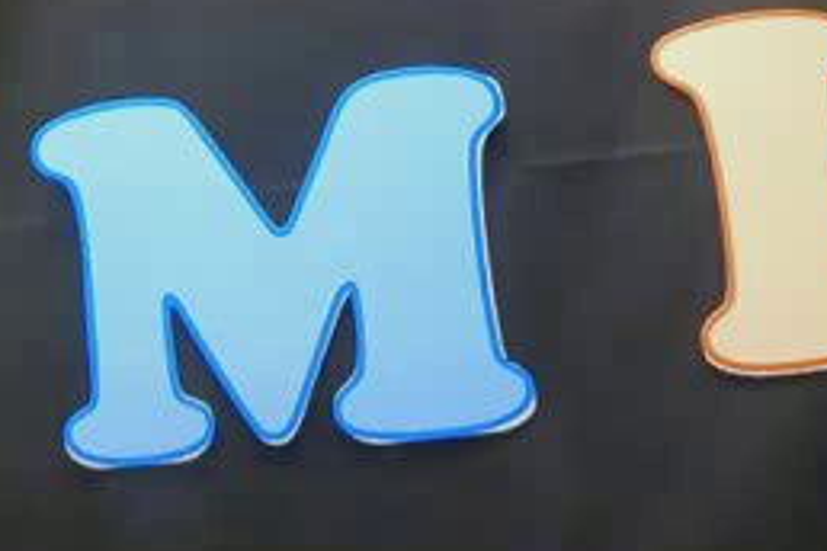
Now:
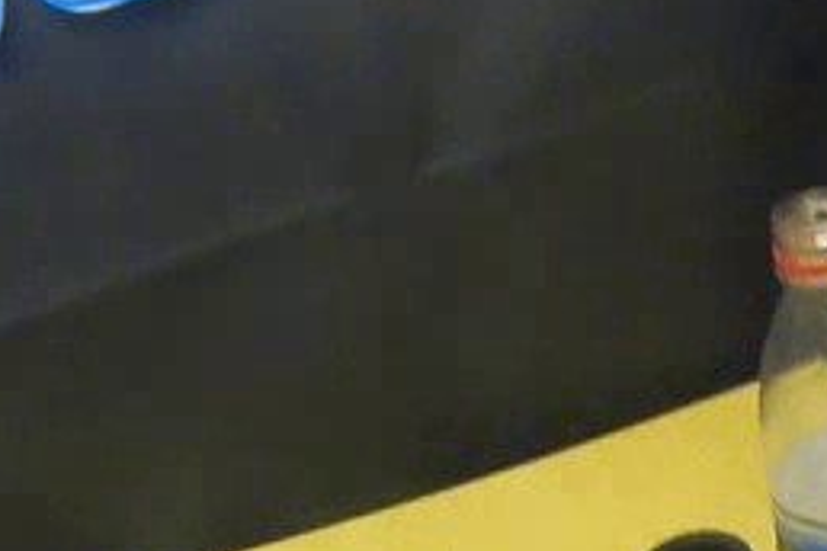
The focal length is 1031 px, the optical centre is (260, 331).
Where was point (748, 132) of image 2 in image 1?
out of view
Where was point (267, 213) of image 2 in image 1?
out of view
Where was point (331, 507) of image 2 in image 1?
out of view
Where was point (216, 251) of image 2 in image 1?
out of view
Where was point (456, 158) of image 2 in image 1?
out of view
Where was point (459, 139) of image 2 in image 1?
out of view
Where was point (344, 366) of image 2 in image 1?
out of view
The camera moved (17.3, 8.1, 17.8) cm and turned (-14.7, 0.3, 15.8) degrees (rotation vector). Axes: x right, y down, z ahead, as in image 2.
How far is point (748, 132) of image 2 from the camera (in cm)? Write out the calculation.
Same point in image 1: out of view, so can't triangulate
Depth ≈ 56.2 cm
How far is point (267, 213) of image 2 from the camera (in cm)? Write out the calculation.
Same point in image 1: out of view, so can't triangulate
Depth ≈ 59.7 cm
